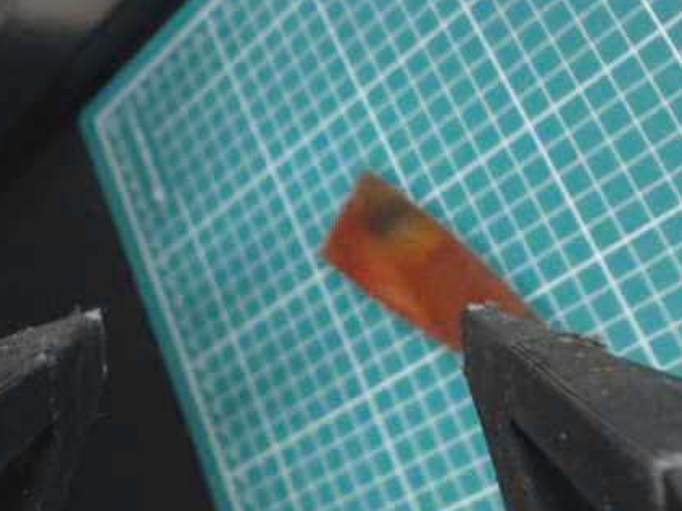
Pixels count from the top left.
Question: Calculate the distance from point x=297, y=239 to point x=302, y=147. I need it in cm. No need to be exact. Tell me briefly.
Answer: Close to 4cm.

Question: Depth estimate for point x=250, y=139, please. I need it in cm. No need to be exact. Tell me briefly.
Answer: The camera is 43cm from point x=250, y=139.

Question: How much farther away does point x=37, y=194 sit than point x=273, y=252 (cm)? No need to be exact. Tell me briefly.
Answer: Point x=37, y=194 sits 10cm further back.

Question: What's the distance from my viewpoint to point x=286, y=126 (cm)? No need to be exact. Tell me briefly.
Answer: Around 41cm.

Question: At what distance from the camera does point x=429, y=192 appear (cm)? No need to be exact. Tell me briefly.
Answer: Roughly 37cm.

